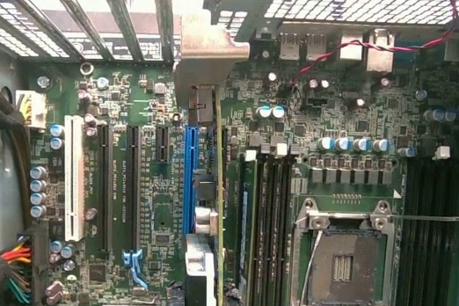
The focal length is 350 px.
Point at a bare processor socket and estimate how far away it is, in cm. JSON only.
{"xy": [341, 271], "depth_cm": 25.8}
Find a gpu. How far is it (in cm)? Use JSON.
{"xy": [200, 283], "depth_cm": 13.1}
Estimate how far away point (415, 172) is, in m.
0.251
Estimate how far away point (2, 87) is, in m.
0.222
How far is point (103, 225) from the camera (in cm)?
25.1
